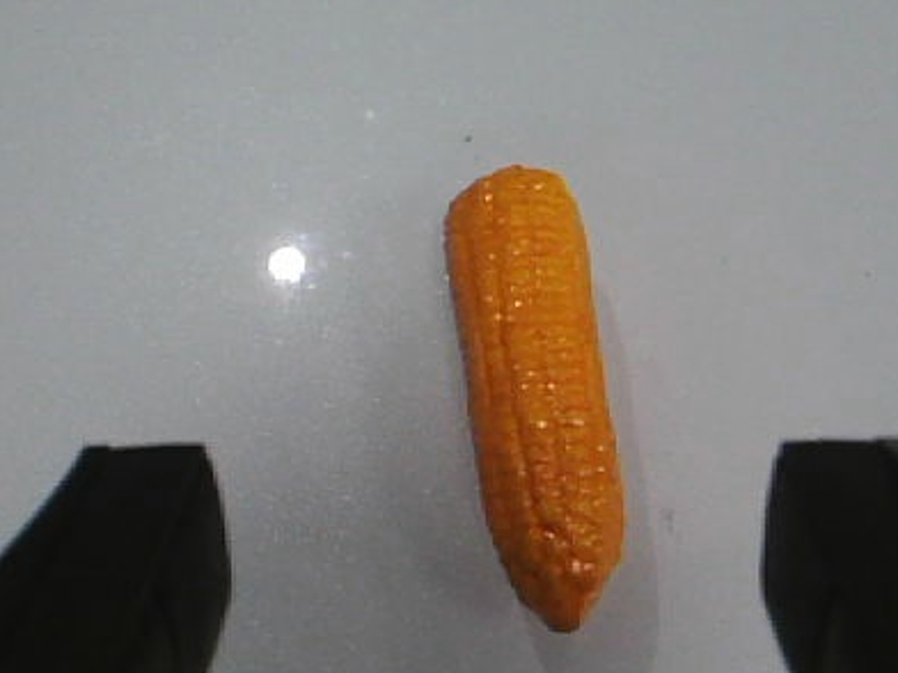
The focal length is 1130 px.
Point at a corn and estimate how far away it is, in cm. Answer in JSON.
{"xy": [511, 230], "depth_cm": 33.1}
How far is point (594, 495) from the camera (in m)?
0.287
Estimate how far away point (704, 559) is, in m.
0.321
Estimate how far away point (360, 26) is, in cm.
43.5
